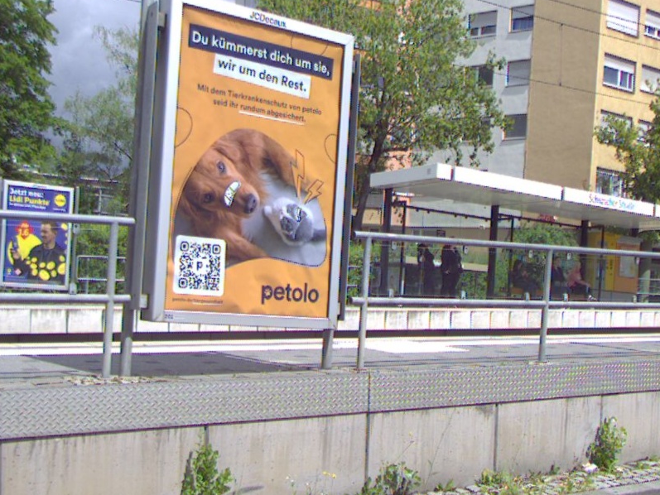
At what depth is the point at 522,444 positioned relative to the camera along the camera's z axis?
20.6 feet

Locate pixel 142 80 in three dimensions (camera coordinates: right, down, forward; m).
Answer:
(-1.09, -0.93, 4.72)

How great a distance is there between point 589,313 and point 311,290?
16661mm

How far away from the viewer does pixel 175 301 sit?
476 centimetres

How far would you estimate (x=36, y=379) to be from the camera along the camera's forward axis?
424 cm

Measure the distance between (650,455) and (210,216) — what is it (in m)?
4.49

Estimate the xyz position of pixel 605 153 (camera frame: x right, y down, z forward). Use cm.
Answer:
(1385, -454, 4286)

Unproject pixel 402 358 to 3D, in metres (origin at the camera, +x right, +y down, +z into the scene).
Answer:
(0.52, 0.79, 6.01)

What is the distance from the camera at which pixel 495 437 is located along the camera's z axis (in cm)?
613

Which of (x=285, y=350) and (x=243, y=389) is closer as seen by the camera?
(x=243, y=389)

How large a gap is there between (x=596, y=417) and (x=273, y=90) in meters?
3.79

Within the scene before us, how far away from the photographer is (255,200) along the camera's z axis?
5075 millimetres

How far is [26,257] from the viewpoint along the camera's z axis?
14736 millimetres

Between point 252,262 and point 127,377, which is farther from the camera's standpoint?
point 252,262

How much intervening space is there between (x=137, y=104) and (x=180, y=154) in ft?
1.20

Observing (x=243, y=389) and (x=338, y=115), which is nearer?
(x=243, y=389)

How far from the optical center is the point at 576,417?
6.68 m

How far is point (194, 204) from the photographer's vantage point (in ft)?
15.9

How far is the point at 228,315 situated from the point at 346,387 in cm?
96

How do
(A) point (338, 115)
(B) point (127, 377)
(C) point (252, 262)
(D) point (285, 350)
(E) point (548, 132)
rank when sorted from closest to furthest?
(B) point (127, 377), (C) point (252, 262), (A) point (338, 115), (D) point (285, 350), (E) point (548, 132)

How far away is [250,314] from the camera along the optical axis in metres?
5.02

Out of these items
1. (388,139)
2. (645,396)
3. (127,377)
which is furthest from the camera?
(388,139)

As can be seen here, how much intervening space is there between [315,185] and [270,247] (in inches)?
20.4
